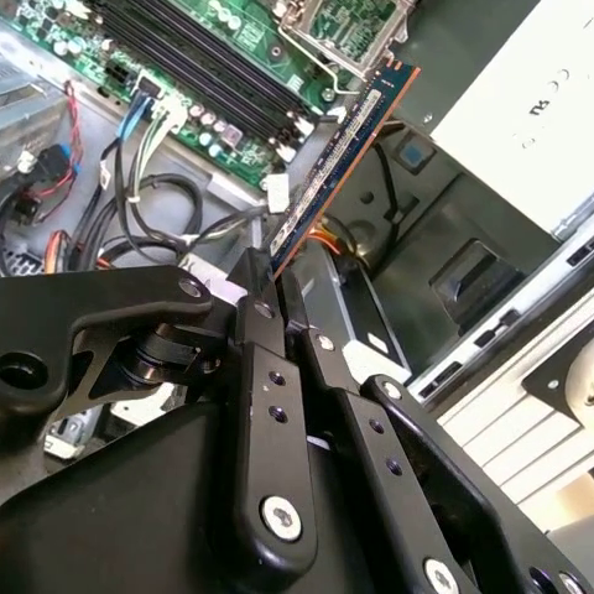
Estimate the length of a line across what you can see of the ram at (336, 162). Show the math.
Actual size: about 6.5 cm
Endpoints: (271, 261), (402, 63)
Size in the image = sqrt((402 - 271)^2 + (261 - 63)^2) = 237 px
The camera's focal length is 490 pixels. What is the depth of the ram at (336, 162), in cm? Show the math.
Distance from the camera = focal length * actual size / size in the image = 490 * 6.5 / 237 = 13.4 cm
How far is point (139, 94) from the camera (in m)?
0.299
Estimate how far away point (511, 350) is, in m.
0.231
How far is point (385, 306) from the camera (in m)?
0.347
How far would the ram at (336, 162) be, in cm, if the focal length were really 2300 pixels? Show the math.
Distance from the camera = focal length * actual size / size in the image = 2300 * 6.5 / 237 = 63.1 cm
